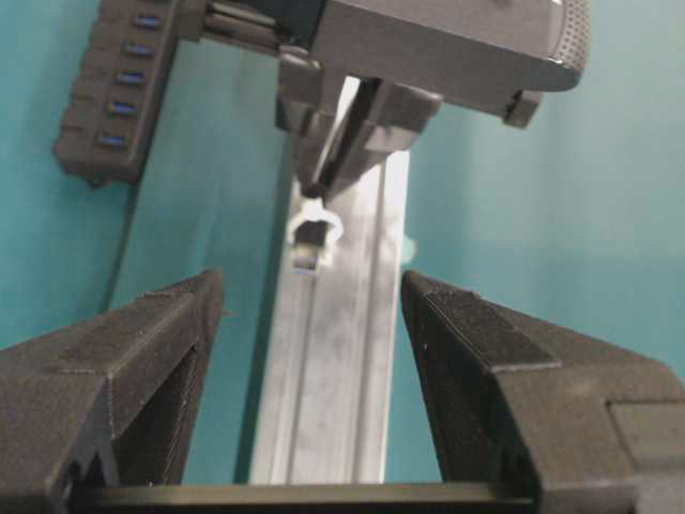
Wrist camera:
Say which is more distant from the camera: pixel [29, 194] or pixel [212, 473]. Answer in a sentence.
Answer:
When pixel [29, 194] and pixel [212, 473] are compared by camera distance, the farther is pixel [29, 194].
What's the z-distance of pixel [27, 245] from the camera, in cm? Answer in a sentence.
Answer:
Seen from the camera, pixel [27, 245] lies at a depth of 37.0 cm.
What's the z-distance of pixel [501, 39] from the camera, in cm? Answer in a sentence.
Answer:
Seen from the camera, pixel [501, 39] lies at a depth of 17.7 cm.
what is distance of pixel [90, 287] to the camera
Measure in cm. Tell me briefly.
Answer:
The distance between the lens and pixel [90, 287] is 36.3 cm.
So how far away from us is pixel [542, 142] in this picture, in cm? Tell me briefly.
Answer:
Pixel [542, 142] sits 40.9 cm from the camera.
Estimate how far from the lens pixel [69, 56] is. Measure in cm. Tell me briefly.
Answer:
The image puts pixel [69, 56] at a depth of 41.9 cm.
